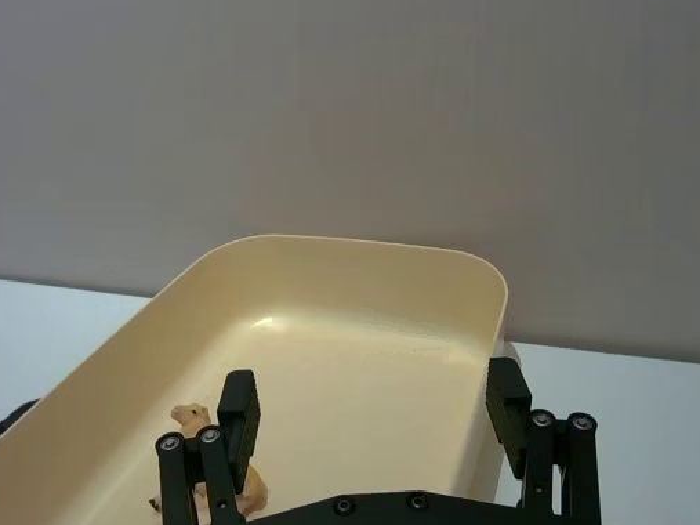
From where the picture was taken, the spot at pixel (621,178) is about 12.4 inches away.
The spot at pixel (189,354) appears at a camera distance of 16.9 inches.
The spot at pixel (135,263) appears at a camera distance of 21.1 inches.
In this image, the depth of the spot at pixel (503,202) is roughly 13.9 inches.
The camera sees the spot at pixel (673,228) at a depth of 12.7 inches.
